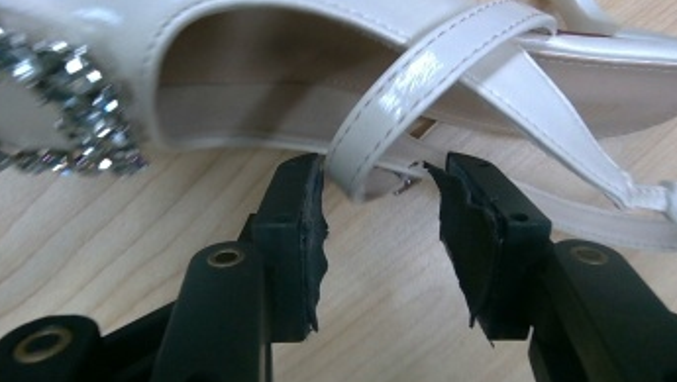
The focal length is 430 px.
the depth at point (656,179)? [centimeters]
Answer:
16.1
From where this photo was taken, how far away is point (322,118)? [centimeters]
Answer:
14.2
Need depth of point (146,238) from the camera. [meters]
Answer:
0.148
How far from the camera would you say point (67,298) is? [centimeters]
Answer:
14.6
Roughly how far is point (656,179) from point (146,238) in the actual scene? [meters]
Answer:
0.192
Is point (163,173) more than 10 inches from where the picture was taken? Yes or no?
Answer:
no
